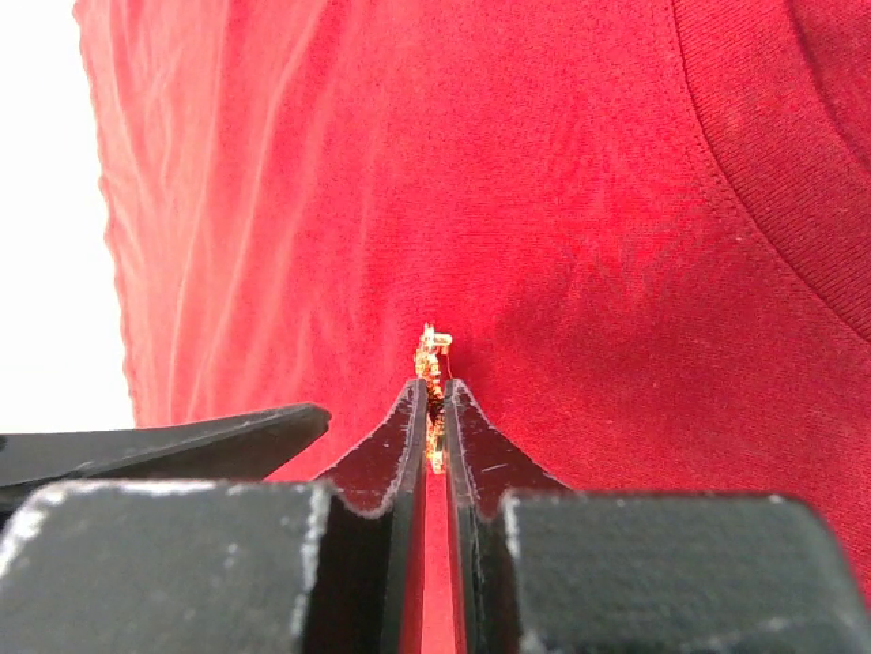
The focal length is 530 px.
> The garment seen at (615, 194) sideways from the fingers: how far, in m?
My estimate is 0.043 metres to the right.
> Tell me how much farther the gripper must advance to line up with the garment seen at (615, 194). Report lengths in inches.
About 0.9 inches along the axis.
